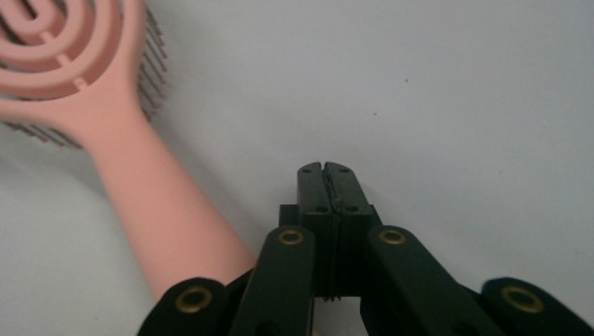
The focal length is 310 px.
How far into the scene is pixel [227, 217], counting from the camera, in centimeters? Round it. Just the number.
11
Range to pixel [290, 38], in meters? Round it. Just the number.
0.15
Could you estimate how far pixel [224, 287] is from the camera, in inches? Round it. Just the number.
2
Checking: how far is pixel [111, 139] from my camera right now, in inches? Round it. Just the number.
4
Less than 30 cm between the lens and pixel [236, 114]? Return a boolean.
True
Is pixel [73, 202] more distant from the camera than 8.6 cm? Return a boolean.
True
